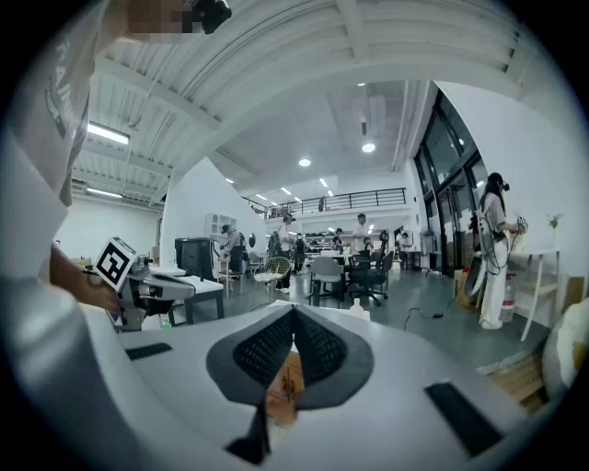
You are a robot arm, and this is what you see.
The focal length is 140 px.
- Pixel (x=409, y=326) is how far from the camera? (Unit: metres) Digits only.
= 1.13
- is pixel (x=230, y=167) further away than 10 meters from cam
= no
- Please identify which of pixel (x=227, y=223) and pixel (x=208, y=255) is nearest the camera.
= pixel (x=208, y=255)
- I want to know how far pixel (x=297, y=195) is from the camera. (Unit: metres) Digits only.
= 7.83
